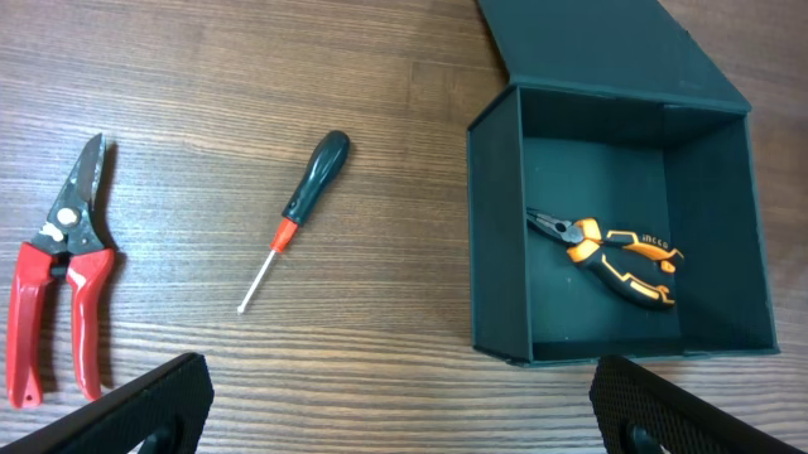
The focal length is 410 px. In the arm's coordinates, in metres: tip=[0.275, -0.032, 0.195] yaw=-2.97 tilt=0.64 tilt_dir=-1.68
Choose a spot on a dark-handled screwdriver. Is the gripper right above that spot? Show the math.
Dark-handled screwdriver: pixel (330, 155)
Spot straight below the gripper: (342, 317)
Gap right in the image ≈ -0.015 m
Gap up in the image ≈ 0.114 m
Image right, in the arm's axes = (cos(yaw), sin(yaw)) = (cos(-2.97), sin(-2.97)) = (-0.985, -0.171)
Image up, in the arm's axes = (-sin(yaw), cos(yaw)) = (0.171, -0.985)
Move = gap right × image right + gap up × image up = -0.015 × (-0.985, -0.171) + 0.114 × (0.171, -0.985) = (0.034, -0.110) m
Goal = tip + move = (0.275, -0.032) + (0.034, -0.110) = (0.309, -0.142) m
Length of the move = √(0.034² + (-0.110)²) = 0.115 m
Lined up (within 0.02 m)? 0.115 ≥ 0.02, so no
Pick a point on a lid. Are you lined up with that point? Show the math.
Lid: pixel (601, 46)
Spot straight below the gripper: (342, 317)
Gap right in the image ≈ 0.186 m
Gap up in the image ≈ 0.207 m
Image right, in the arm's axes = (cos(yaw), sin(yaw)) = (cos(-2.97), sin(-2.97)) = (-0.985, -0.171)
Image up, in the arm's axes = (-sin(yaw), cos(yaw)) = (0.171, -0.985)
Move = gap right × image right + gap up × image up = 0.186 × (-0.985, -0.171) + 0.207 × (0.171, -0.985) = (-0.148, -0.236) m
Goal = tip + move = (0.275, -0.032) + (-0.148, -0.236) = (0.127, -0.268) m
Length of the move = √((-0.148)² + (-0.236)²) = 0.279 m
Lined up (within 0.02 m)? 0.279 ≥ 0.02, so no
